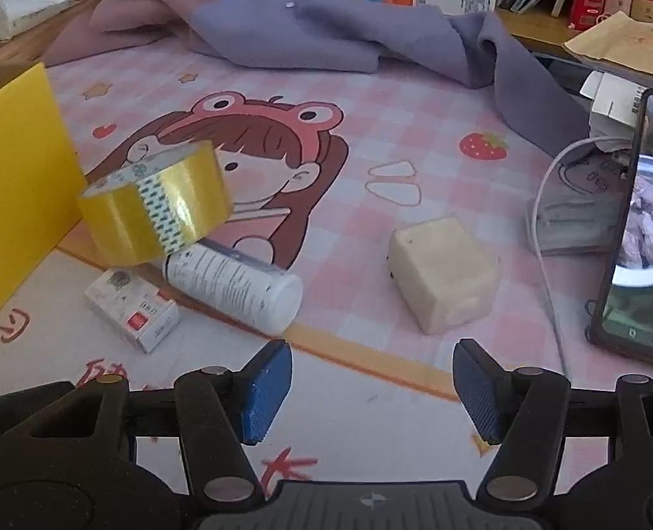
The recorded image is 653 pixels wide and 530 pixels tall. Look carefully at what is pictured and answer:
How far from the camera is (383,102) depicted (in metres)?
0.401

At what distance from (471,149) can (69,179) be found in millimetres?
299

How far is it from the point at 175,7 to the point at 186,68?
7.7 cm

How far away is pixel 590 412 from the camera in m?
0.079

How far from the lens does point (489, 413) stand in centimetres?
10.1

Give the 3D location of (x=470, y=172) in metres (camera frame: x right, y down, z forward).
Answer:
(0.103, -0.067, 0.331)

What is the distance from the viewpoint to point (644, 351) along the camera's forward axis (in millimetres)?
210

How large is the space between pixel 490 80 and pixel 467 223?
197mm

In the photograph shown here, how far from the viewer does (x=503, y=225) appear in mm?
294

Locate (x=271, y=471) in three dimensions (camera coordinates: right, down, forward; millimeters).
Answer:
(-26, 92, 200)

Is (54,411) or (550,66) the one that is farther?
(550,66)

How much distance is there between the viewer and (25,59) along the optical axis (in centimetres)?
55.8

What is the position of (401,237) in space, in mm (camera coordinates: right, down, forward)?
(40, -15, 252)

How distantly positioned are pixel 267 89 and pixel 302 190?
0.520ft

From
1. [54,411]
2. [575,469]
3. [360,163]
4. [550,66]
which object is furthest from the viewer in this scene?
[550,66]

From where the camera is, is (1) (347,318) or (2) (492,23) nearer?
(1) (347,318)

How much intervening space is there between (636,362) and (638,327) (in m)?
0.021

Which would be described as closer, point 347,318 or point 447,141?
point 347,318

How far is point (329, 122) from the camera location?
384mm

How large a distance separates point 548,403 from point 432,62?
0.397 m

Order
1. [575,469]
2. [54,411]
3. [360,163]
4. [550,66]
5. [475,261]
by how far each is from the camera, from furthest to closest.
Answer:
[550,66] → [360,163] → [475,261] → [575,469] → [54,411]

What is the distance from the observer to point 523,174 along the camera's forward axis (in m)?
0.326

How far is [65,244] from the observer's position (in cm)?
30.4
